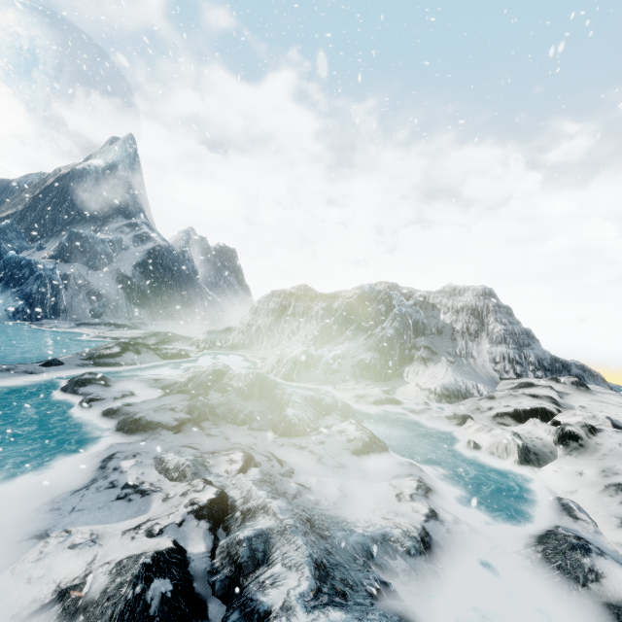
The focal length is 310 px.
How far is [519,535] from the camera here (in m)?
4.72

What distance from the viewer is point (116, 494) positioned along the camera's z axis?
444 centimetres

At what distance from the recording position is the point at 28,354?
49.6 ft

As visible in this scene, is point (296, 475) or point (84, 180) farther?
point (84, 180)

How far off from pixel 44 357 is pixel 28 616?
51.5 feet

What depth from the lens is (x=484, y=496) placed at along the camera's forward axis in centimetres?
614

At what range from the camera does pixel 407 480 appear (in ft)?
18.9

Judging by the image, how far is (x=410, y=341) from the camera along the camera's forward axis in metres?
16.8

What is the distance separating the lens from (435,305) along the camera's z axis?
19984 mm

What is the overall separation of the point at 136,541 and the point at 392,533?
3.19 metres

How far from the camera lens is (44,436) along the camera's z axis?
691 cm

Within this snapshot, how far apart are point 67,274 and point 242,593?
40072mm

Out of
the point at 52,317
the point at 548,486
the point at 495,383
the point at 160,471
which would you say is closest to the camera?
the point at 160,471

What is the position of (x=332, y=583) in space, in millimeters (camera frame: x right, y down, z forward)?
(223, 2779, 3170)

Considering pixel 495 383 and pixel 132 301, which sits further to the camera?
pixel 132 301

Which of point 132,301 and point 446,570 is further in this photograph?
point 132,301

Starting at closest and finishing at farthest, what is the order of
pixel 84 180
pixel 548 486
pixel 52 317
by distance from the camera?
1. pixel 548 486
2. pixel 52 317
3. pixel 84 180

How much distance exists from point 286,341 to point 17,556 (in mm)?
17872

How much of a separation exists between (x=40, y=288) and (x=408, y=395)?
110 feet

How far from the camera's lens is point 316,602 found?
2.87 meters

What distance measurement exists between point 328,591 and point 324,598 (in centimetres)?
11

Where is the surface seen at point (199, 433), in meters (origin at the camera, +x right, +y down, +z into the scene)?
(-2.46, 2.72, 6.88)

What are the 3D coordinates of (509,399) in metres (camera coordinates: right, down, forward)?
(6.67, 2.98, 10.44)
